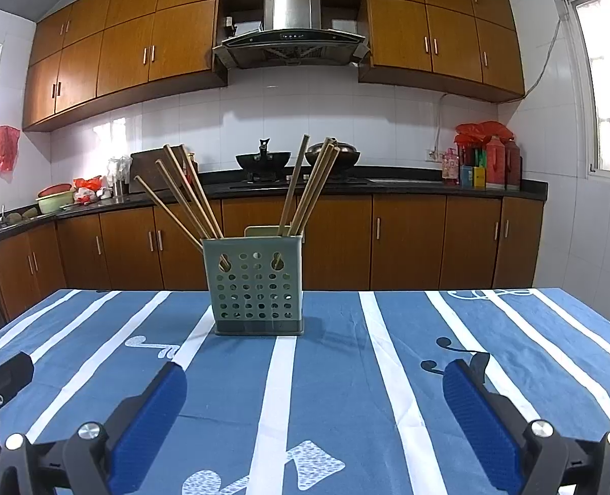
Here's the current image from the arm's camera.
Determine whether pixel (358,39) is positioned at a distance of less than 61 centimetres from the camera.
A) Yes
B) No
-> B
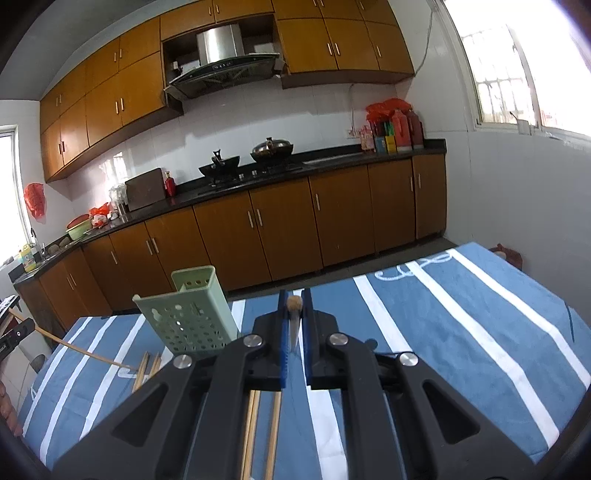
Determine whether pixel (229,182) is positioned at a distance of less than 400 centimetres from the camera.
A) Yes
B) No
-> A
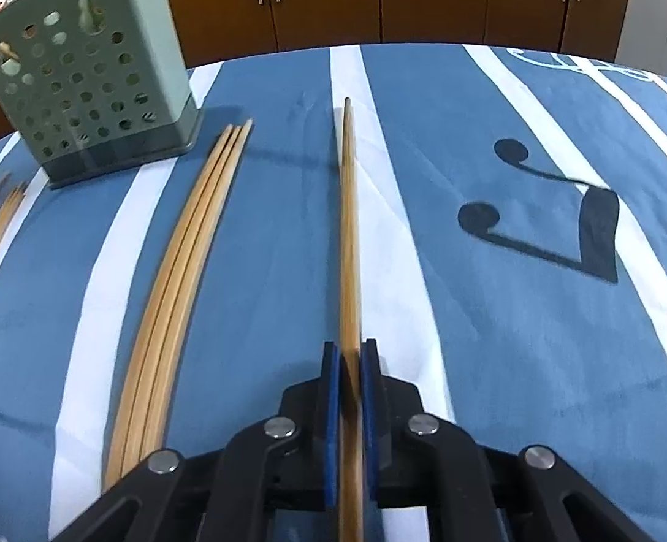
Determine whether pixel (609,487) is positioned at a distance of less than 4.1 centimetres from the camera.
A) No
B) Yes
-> A
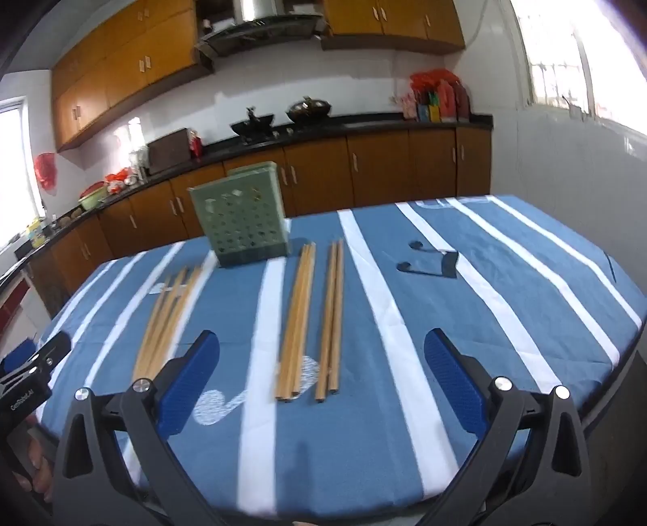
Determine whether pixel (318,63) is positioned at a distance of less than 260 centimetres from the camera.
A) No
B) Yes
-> B
